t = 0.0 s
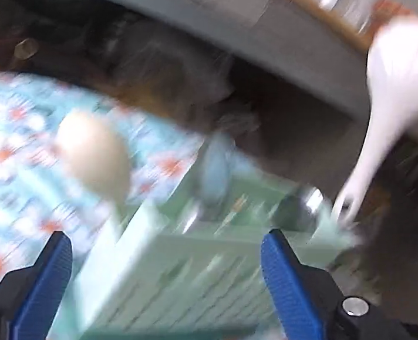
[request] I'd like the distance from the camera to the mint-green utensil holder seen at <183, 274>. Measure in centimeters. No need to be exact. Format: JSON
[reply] {"value_cm": 21}
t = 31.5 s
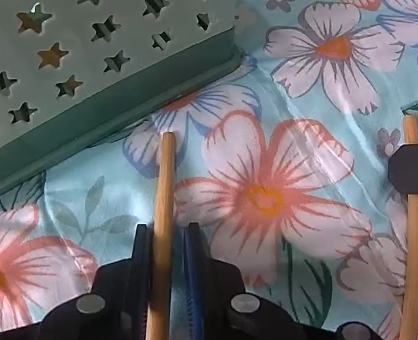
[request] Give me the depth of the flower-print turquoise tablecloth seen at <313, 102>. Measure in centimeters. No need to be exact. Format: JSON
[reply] {"value_cm": 14}
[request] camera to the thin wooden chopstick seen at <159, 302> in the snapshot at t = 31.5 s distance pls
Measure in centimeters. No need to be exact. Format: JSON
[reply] {"value_cm": 11}
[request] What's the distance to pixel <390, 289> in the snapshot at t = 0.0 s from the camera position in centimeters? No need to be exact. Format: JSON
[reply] {"value_cm": 181}
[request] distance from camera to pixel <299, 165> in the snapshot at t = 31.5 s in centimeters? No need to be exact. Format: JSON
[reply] {"value_cm": 13}
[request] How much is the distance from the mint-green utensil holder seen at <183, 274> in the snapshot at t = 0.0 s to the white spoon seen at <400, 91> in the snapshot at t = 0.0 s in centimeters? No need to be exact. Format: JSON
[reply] {"value_cm": 20}
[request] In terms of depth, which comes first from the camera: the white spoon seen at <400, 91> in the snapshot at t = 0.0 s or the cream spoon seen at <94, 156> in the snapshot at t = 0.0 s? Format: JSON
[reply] {"value": "cream spoon"}
